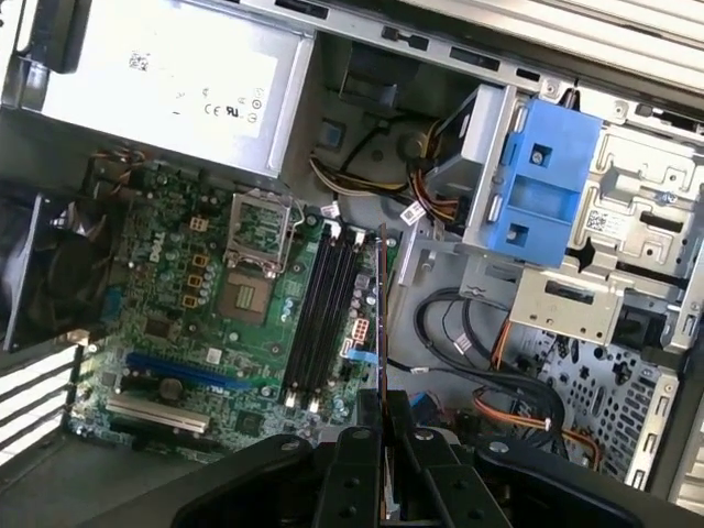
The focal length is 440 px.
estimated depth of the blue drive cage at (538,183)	232mm
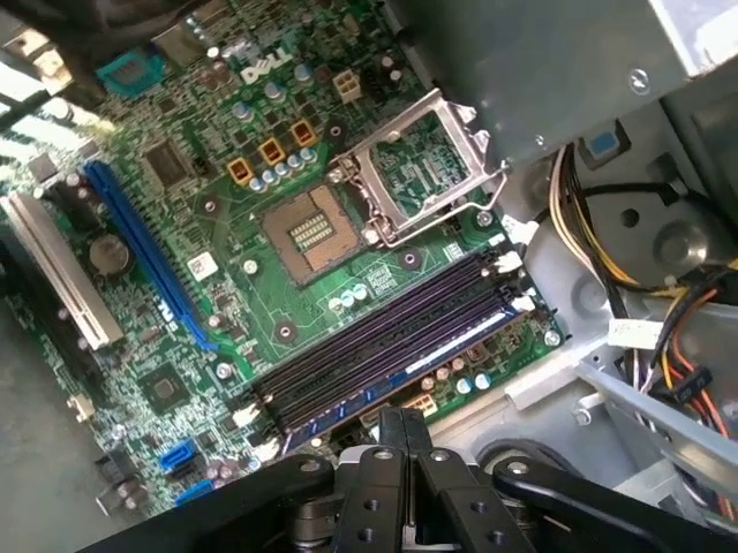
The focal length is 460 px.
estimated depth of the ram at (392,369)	232mm
